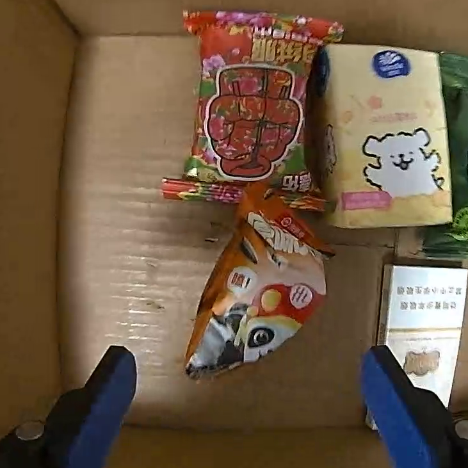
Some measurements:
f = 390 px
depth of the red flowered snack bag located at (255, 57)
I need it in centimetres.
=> 18.3 cm.
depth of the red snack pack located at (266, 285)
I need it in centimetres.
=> 17.7 cm.
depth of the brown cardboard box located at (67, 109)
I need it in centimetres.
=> 20.5 cm.
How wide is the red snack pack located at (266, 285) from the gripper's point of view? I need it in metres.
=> 0.051 m.
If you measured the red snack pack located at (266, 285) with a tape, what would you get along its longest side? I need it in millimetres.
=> 79 mm.
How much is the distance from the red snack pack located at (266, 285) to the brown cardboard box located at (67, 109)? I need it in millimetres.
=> 155 mm.
